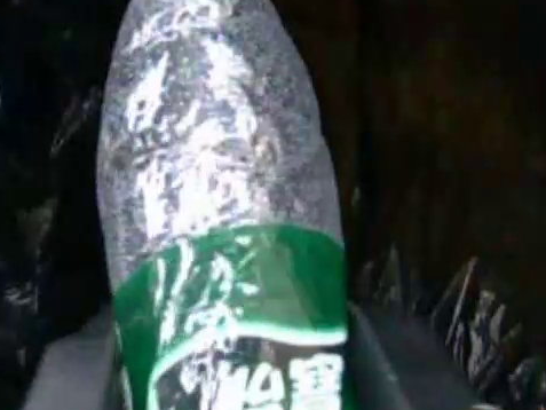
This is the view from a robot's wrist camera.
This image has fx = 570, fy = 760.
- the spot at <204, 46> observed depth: 12 centimeters.
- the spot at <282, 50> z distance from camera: 12 centimeters.
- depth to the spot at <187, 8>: 12 centimeters.
